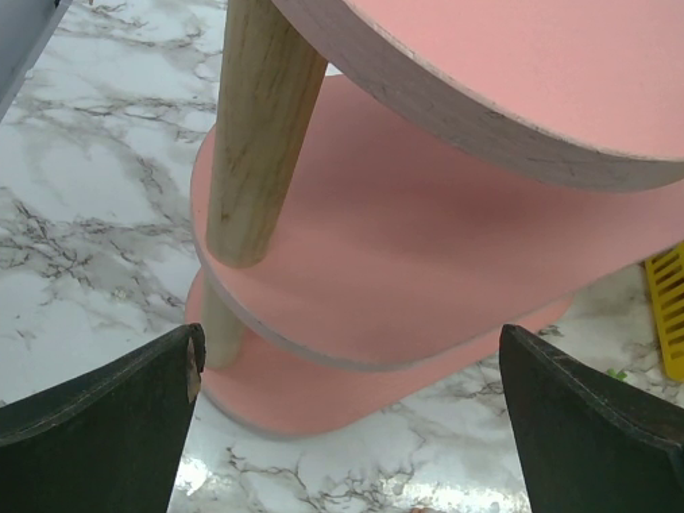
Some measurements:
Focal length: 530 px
(1) Point (38, 512) or point (146, 142), farther from camera?
Solution: point (146, 142)
(2) depth check: point (81, 502) vs point (53, 43), which is farther
Solution: point (53, 43)
(3) How far into the scene is point (490, 178), counting from the camera? Round it. Say it as you would aloud.
Solution: thirty-two centimetres
(4) Distance of point (590, 405) from the lens? Round it. Say it as you would aloud.
Solution: eight centimetres
(5) Estimate the real-world distance between point (490, 178) and point (38, 512). Round it. Say it as you would aloud.
Solution: twenty-nine centimetres
(6) is the camera less than 20 centimetres away from point (584, 161)
Write 1 for yes and 0 for no.
Solution: 1
(7) Distance of point (590, 405) relative to point (81, 502)? Round it. Say it as you would aloud.
Solution: nine centimetres
